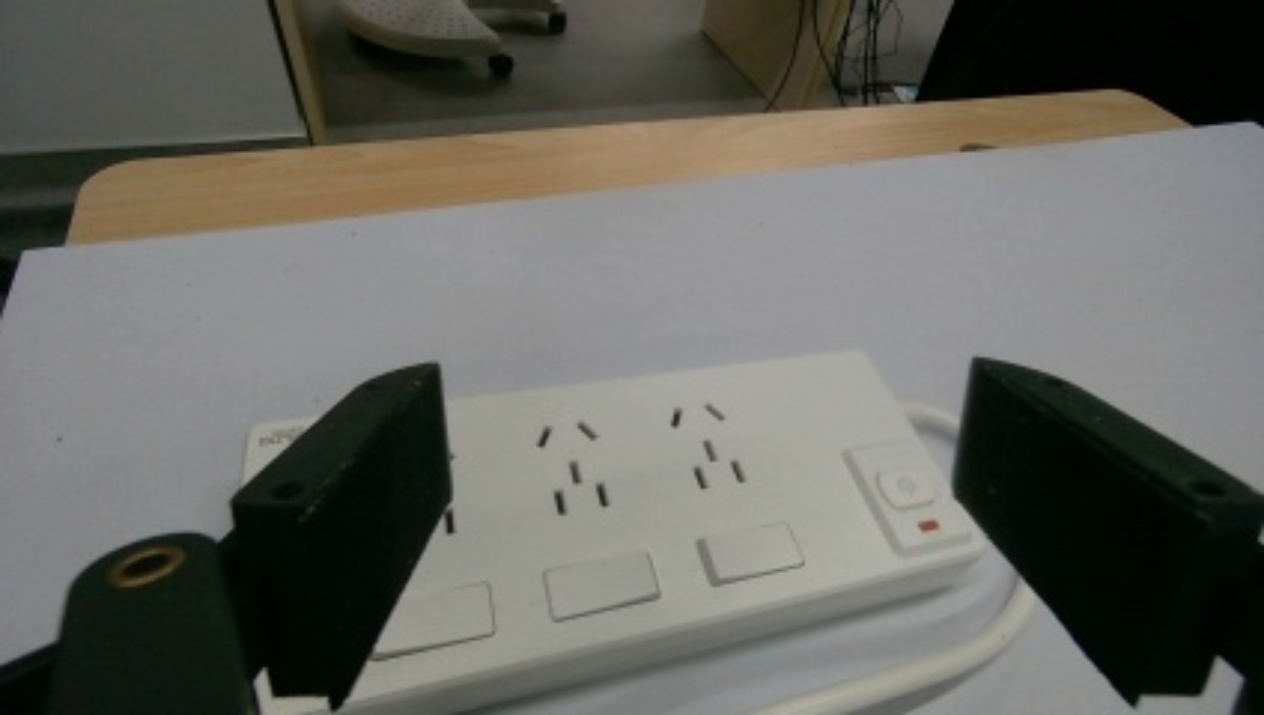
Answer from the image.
gripper aperture needed for the switch at x=606, y=585, in mm? Leave out the unit.
12
What is the true length of the switch at x=606, y=585, not its size in pixels, in mm? Leave out the unit.
29
Guess how far the power strip is from the lens. I need it in mm. Leave out the unit.
193
